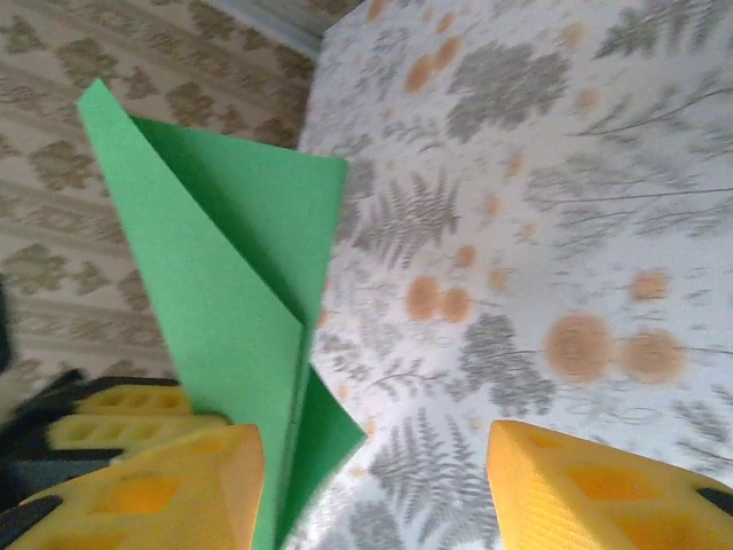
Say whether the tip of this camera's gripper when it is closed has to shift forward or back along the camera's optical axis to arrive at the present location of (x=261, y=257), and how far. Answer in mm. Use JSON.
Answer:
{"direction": "forward", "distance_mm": 58}

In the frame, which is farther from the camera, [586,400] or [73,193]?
[73,193]

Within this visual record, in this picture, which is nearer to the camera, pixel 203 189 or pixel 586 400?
pixel 203 189

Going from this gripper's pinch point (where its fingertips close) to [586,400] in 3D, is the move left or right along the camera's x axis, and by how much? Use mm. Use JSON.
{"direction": "right", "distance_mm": 124}

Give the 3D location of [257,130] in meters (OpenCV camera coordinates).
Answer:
(-0.183, -0.235, 0.726)

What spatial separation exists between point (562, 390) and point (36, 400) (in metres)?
0.271

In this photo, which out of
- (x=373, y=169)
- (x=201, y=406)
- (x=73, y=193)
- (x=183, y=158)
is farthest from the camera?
(x=73, y=193)

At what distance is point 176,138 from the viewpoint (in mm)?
142

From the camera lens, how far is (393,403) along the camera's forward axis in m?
0.392

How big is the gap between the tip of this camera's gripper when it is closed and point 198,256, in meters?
0.091

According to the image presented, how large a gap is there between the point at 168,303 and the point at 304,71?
702mm

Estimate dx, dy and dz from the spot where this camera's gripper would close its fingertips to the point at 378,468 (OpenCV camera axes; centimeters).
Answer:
(0.6, 13.4, 29.7)

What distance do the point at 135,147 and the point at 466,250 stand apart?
0.267 metres

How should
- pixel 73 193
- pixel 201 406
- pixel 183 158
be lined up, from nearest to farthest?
pixel 183 158 < pixel 201 406 < pixel 73 193

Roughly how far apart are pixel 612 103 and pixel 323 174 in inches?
8.92

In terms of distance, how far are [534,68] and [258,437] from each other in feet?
1.128

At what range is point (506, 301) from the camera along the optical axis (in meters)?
0.316

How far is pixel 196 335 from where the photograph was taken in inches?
6.28

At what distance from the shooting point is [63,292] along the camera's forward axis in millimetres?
601

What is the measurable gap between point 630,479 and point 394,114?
466 mm

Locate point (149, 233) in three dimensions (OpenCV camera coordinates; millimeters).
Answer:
(-73, -14, 147)

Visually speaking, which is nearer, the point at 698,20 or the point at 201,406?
the point at 201,406

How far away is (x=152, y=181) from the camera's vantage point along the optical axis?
0.462 ft

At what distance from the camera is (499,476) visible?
0.283ft

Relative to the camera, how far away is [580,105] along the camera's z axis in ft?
0.980

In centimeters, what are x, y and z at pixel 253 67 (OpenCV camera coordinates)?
(-18.7, -33.3, 71.3)

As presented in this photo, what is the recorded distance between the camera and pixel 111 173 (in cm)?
14.2
